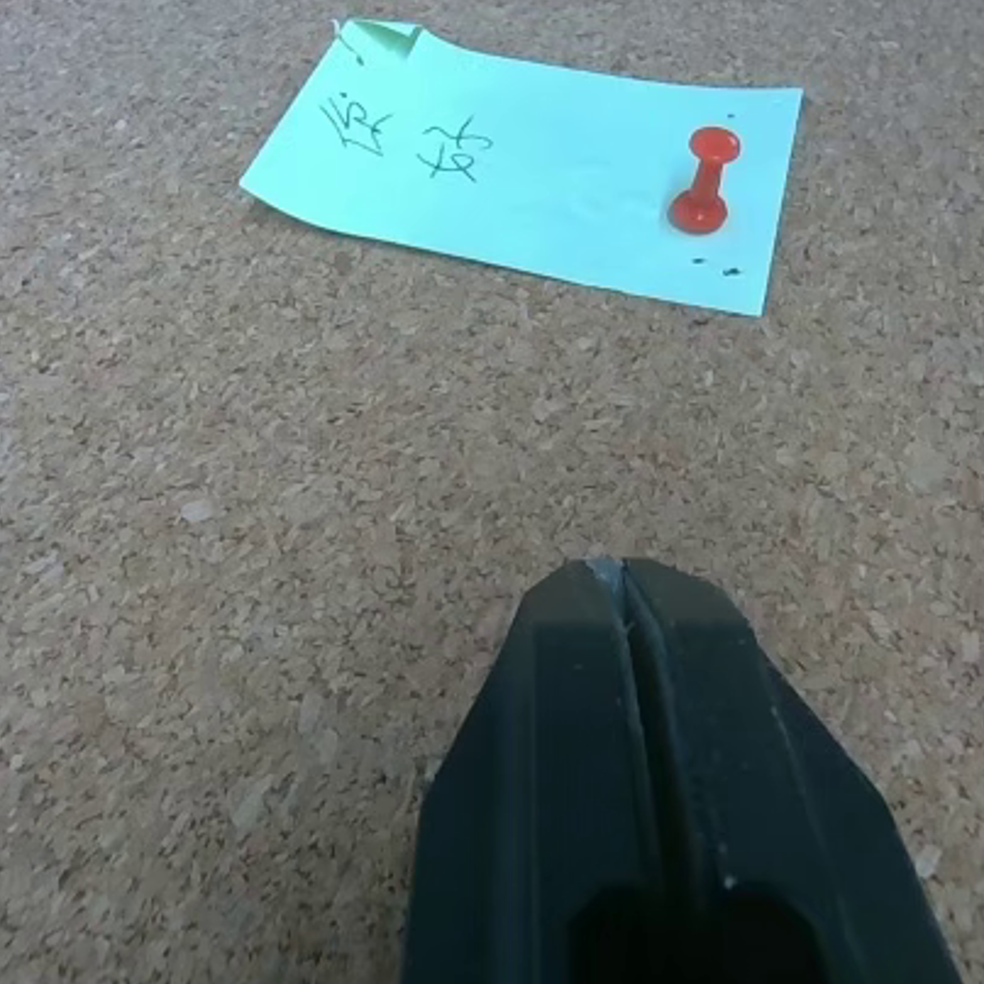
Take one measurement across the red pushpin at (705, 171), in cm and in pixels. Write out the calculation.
Real size ≈ 1.4 cm
Endpoints: (694, 232), (714, 128)
Size in the image = √((714 - 694)² + (232 - 128)²) = 106 px
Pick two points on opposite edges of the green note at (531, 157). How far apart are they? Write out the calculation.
Real size ≈ 8.0 cm
Endpoints: (285, 112), (782, 204)
Size in the image = √((782 - 285)² + (204 - 112)²) = 505 px
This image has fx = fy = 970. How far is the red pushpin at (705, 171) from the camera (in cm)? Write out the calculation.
Distance = focal length · real size / size in the image = 970 · 1.4 / 106 = 12.8 cm
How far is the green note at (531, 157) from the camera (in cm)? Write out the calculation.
Distance = focal length · real size / size in the image = 970 · 8.0 / 505 = 15.4 cm
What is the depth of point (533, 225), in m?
0.141
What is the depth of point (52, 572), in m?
0.109
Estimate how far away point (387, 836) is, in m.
0.093
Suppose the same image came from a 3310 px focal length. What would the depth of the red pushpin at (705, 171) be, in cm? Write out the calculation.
Distance = focal length · real size / size in the image = 3310 · 1.4 / 106 = 43.7 cm
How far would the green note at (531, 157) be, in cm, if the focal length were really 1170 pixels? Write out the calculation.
Distance = focal length · real size / size in the image = 1170 · 8.0 / 505 = 18.5 cm
